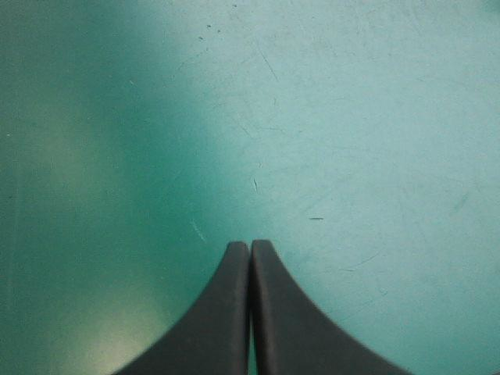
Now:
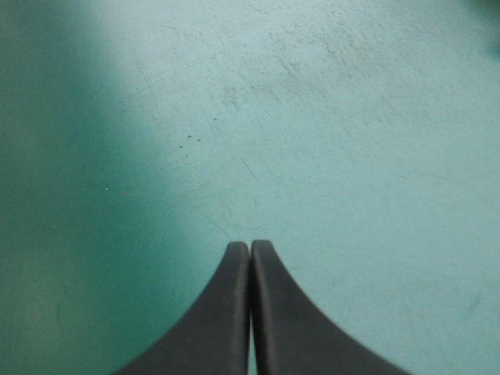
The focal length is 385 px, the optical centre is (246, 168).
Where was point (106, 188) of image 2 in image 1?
[132, 82]
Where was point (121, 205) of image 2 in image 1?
[148, 101]
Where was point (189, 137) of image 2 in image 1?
[208, 27]
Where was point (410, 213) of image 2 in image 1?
[420, 118]
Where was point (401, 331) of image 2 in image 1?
[393, 222]
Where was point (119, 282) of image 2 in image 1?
[154, 172]
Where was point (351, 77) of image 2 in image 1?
out of view
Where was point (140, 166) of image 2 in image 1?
[161, 58]
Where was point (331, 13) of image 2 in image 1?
out of view
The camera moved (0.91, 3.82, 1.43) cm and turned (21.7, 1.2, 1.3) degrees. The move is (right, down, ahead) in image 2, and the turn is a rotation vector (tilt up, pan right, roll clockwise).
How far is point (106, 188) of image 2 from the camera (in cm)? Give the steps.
In image 1: (132, 82)
Lens distortion: small
With the camera's turn undone = (132, 82) rotated by (-21.7, -1.2, -1.3) degrees = (124, 232)
Shift in y = 232 − 188 = 44 px
Pixels from centre = 232 − 168 = 64 px
Depth = (focal length × move down − pixels from centre × move ahead) ÷ shift = (385 × 3.82 − 64 × 1.43) ÷ 44 = (1470.7 − 91.52) ÷ 44 = 1379.18 ÷ 44 = 31.3 cm
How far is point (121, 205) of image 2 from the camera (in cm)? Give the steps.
In image 1: (148, 101)
Lens distortion: small
With the camera's turn undone = (148, 101) rotated by (-21.7, -1.2, -1.3) degrees = (139, 251)
Shift in y = 251 − 205 = 46 px
Pixels from centre = 251 − 168 = 83 px
Depth = (focal length × move down − pixels from centre × move ahead) ÷ shift = (385 × 3.82 − 83 × 1.43) ÷ 46 = (1470.7 − 118.69) ÷ 46 = 1352.01 ÷ 46 = 29.4 cm
